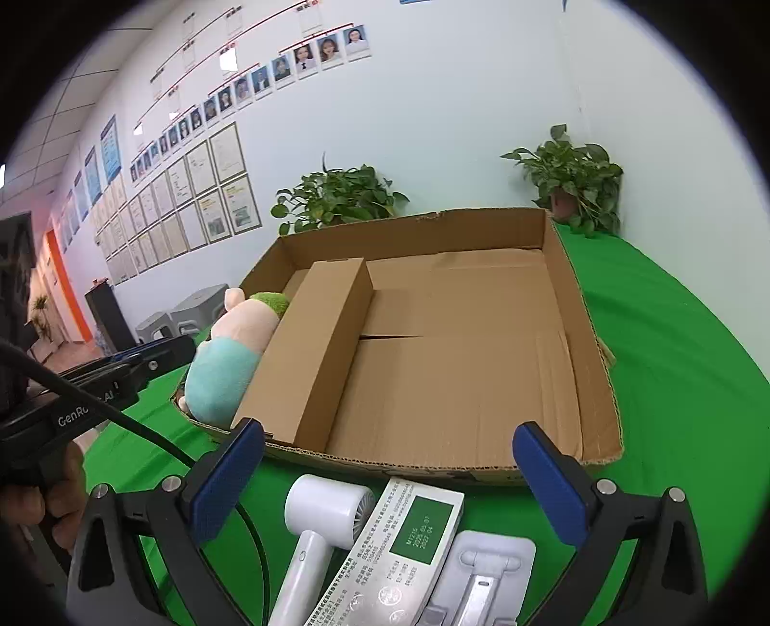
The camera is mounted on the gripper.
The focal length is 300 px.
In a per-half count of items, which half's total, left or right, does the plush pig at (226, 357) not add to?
right

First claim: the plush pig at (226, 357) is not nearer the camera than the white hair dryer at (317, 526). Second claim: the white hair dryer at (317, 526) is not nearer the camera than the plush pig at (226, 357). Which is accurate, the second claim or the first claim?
the first claim

